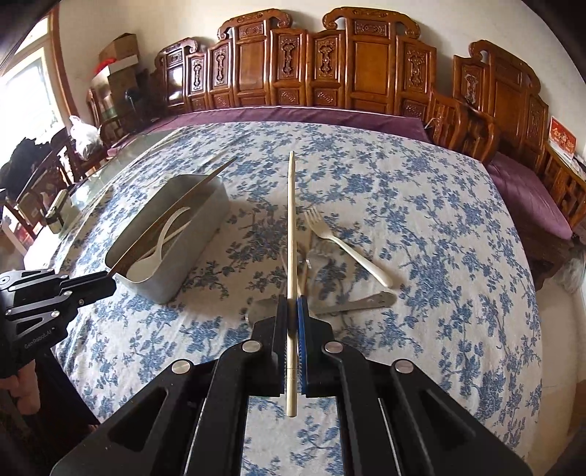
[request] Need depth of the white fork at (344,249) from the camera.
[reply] 289 millimetres
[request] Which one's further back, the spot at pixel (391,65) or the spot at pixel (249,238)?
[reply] The spot at pixel (391,65)
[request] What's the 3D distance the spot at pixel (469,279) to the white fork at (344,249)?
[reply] 189 millimetres
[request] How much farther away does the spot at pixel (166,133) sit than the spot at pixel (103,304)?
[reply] 484 millimetres
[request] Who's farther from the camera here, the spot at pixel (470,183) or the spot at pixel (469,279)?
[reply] The spot at pixel (470,183)
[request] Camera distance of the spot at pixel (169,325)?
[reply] 235 millimetres
